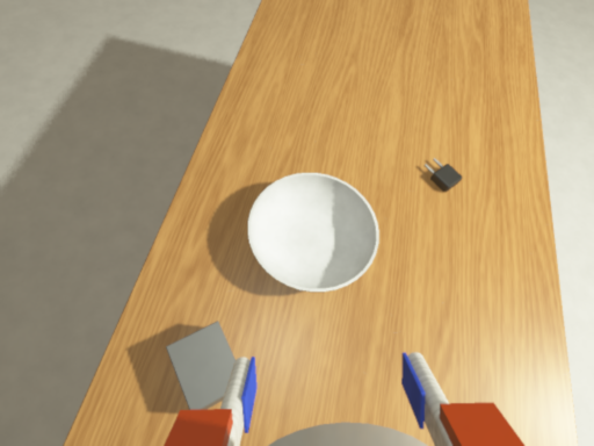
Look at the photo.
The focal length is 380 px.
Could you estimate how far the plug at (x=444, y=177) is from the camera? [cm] Around 53.3 centimetres.
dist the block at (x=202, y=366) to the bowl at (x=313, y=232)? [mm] Around 209 millimetres.
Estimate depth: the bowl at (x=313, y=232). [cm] Around 48.9 centimetres.
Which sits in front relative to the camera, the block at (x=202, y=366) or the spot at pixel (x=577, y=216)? The block at (x=202, y=366).
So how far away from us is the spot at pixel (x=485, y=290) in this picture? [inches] Around 18.8 inches.
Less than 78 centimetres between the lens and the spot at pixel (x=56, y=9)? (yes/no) No.
